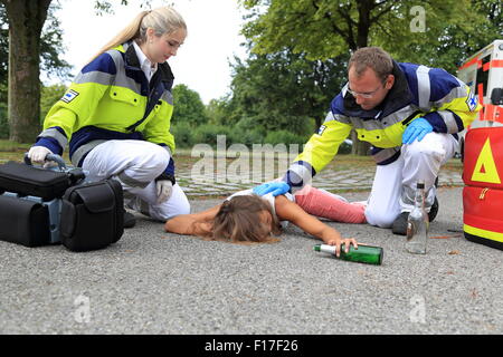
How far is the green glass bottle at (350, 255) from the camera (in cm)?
261.9
